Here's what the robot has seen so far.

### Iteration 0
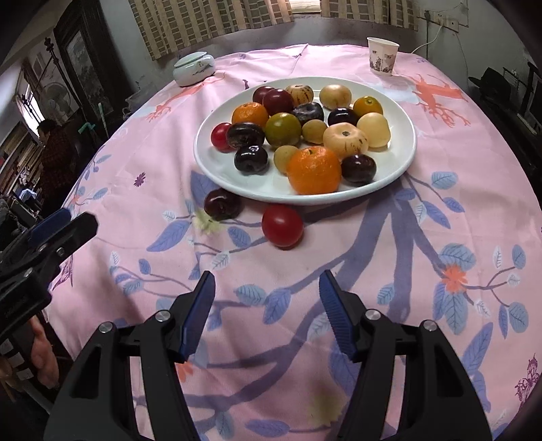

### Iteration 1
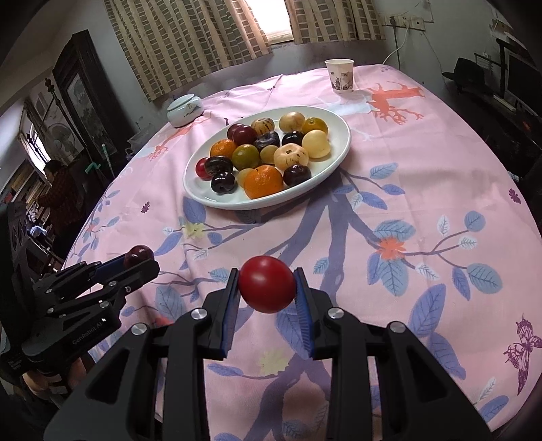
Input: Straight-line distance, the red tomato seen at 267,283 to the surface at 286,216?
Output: about 136 millimetres
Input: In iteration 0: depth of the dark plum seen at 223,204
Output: about 183 millimetres
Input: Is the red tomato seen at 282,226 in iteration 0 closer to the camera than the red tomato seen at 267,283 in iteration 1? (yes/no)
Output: no
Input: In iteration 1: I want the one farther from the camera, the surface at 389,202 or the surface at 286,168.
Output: the surface at 286,168
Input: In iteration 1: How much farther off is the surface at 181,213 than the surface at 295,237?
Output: about 68 millimetres
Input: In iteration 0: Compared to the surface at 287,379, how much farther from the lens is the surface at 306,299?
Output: about 31 millimetres
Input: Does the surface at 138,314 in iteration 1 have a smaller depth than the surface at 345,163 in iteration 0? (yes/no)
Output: no
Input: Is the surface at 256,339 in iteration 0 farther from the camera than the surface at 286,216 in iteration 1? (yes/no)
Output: no
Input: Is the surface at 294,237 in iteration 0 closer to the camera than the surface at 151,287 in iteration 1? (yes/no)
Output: yes
